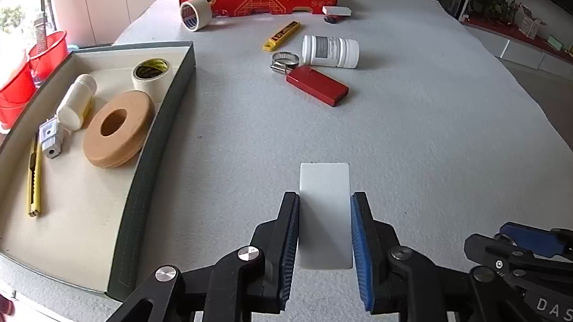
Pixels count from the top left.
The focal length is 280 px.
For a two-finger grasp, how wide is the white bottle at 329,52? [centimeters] 3.8
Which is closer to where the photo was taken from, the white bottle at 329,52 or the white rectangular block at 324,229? white rectangular block
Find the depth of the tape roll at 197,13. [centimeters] 35.9
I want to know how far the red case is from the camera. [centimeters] 31.3
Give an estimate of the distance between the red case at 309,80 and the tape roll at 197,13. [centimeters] 21.8
